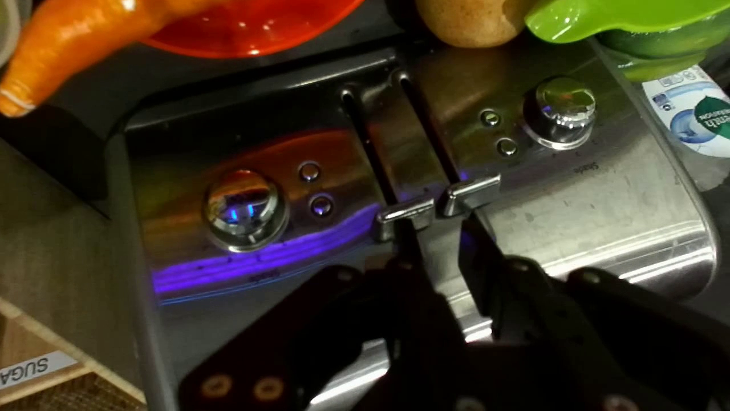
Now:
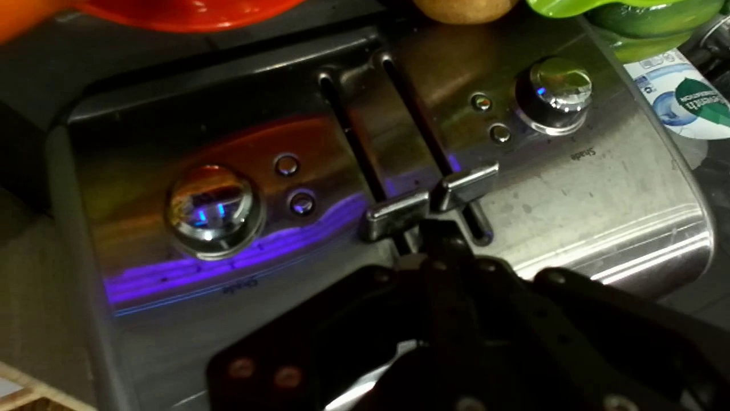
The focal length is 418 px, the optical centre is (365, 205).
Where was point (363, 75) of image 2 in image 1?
[381, 93]
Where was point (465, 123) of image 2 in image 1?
[474, 137]
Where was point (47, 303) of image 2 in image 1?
[97, 289]
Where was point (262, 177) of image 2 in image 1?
[287, 181]
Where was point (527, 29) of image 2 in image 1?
[538, 52]
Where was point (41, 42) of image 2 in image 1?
[106, 62]
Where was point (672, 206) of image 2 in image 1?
[675, 222]
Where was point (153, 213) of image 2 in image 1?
[192, 211]
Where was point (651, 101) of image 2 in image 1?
[668, 119]
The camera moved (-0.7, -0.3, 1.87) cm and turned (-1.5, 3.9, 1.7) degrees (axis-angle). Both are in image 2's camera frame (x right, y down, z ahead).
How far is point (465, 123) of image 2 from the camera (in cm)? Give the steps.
Match in image 1: (474, 137)
Lens distortion: small
Corrected for the turn = (474, 137) rotated by (1.5, -3.9, -1.7) degrees = (442, 124)
Shift in x = 442 − 465 = -23 px
Pixels from centre = 442 − 365 = 77 px
Depth = (focal length × move right − pixels from centre × move ahead) ÷ shift = (418 × (-0.7) − 77 × 1.87) ÷ (-23) = (-292.6 − 143.99) ÷ (-23) = -436.59 ÷ (-23) = 19.0 cm
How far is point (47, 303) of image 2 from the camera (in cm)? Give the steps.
Match in image 1: (97, 289)
Lens distortion: small
Corrected for the turn = (97, 289) rotated by (1.5, -3.9, -1.7) degrees = (59, 290)
Shift in y = 290 − 303 = -13 px
Pixels from centre = 290 − 205 = 85 px
Depth = (focal length × move down − pixels from centre × move ahead) ÷ shift = (418 × (-0.3) − 85 × 1.87) ÷ (-13) = (-125.4 − 158.95) ÷ (-13) = -284.35 ÷ (-13) = 21.9 cm
